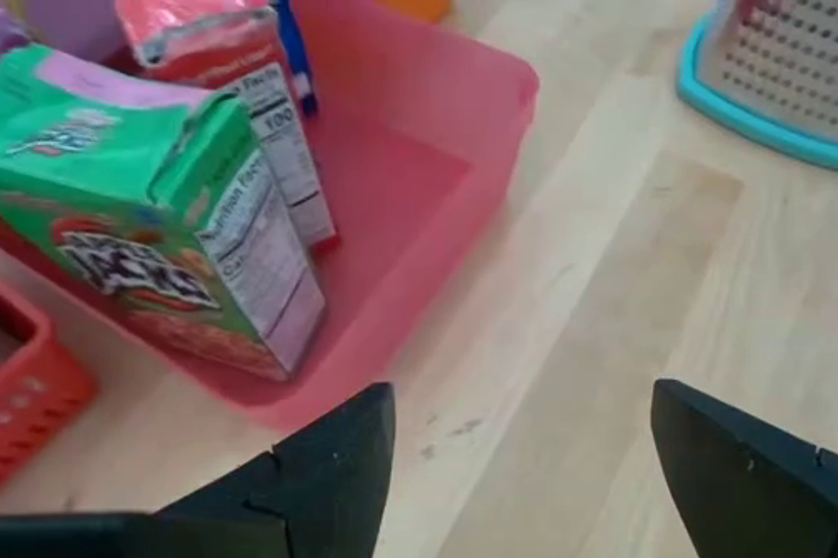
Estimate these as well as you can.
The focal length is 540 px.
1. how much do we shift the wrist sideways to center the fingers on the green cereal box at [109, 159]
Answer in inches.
left: 3.9
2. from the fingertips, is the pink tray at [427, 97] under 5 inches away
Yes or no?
no
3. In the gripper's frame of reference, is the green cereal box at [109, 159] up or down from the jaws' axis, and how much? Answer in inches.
up: 1.7
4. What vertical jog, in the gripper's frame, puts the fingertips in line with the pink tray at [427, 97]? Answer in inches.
up: 2.4
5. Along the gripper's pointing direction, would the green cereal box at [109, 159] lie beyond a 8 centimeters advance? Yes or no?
no
